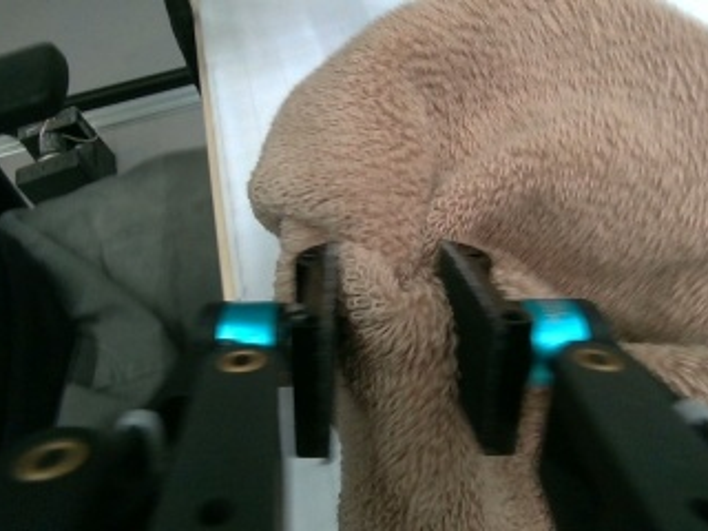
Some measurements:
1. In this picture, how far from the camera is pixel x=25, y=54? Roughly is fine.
Close to 0.40 meters.
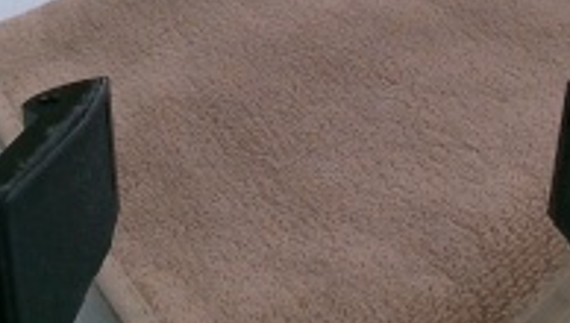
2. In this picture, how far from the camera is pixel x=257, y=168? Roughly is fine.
Close to 0.19 meters.
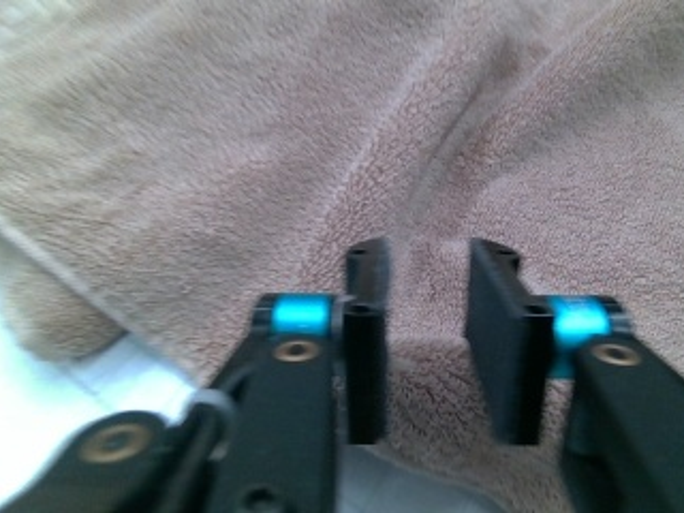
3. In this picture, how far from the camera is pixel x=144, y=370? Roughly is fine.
Close to 0.16 meters.
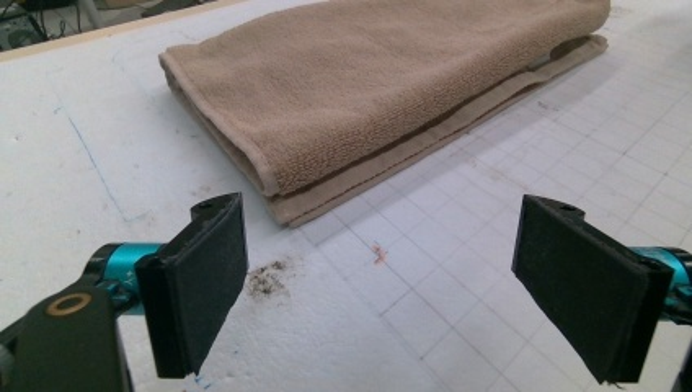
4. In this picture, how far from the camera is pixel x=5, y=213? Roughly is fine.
Close to 0.19 meters.
